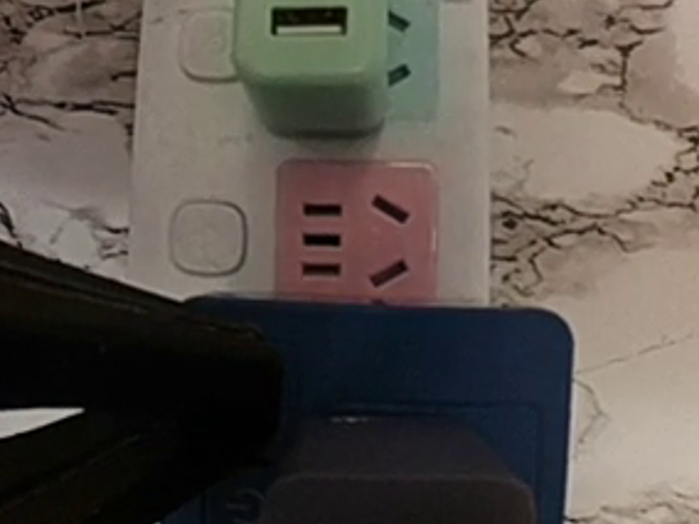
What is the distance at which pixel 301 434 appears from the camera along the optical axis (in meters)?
0.108

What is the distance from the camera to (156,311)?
0.096 meters

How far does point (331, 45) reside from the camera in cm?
13.4

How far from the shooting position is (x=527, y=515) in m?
0.083

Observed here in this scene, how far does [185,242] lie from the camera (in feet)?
0.579

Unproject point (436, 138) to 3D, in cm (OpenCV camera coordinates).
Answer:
(1.9, -2.6, 18.0)

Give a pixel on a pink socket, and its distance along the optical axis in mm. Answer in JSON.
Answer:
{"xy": [360, 232], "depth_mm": 179}

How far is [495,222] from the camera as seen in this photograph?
20.9cm

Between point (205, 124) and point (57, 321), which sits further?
point (205, 124)

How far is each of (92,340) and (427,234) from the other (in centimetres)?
10.5

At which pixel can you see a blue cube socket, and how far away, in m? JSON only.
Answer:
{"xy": [431, 360], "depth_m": 0.119}

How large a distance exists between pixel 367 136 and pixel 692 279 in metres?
0.096

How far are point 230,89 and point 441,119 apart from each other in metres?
0.046

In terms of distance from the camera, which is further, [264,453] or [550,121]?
[550,121]

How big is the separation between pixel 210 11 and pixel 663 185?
12.2cm

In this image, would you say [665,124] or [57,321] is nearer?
[57,321]

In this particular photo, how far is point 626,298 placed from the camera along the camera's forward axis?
20.9cm

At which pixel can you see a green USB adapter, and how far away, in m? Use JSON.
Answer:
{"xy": [313, 1], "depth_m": 0.134}

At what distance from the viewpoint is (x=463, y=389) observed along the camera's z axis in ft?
0.390

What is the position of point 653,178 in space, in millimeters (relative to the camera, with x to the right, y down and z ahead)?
(79, -21, 210)
